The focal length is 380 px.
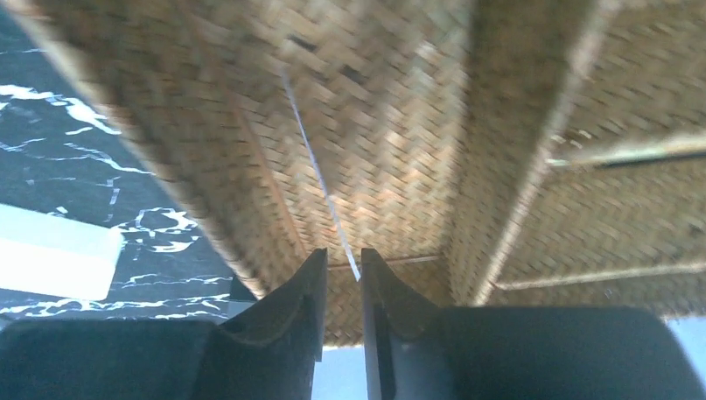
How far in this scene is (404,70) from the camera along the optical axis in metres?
0.146

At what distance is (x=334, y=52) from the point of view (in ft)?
0.456

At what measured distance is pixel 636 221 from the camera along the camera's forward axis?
0.584ft

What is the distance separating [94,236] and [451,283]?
0.739ft

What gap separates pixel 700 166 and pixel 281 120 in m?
0.208

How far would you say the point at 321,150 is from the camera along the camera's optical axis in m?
0.180

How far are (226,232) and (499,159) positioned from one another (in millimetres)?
96

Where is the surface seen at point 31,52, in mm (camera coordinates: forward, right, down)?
(135, -116, -53)

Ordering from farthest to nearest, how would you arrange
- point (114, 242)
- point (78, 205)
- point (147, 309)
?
point (147, 309) > point (114, 242) > point (78, 205)

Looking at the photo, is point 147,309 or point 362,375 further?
point 362,375

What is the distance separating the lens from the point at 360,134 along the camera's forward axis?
17.3cm

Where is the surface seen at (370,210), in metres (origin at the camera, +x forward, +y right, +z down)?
(0.223, 0.010, 0.006)

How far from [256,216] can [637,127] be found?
0.138 meters

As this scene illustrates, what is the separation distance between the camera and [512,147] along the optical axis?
0.112 meters

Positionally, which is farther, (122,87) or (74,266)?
(74,266)

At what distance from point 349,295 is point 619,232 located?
15.9cm

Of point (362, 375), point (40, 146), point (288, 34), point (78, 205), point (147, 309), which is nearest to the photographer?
point (288, 34)

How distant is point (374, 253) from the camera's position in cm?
13.3

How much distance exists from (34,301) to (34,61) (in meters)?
0.278

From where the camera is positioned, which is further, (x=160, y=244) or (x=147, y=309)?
(x=147, y=309)

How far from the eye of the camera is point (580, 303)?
240mm

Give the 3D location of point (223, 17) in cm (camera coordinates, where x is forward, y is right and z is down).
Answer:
(12.6, -4.3, -6.1)

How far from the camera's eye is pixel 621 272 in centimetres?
16.5
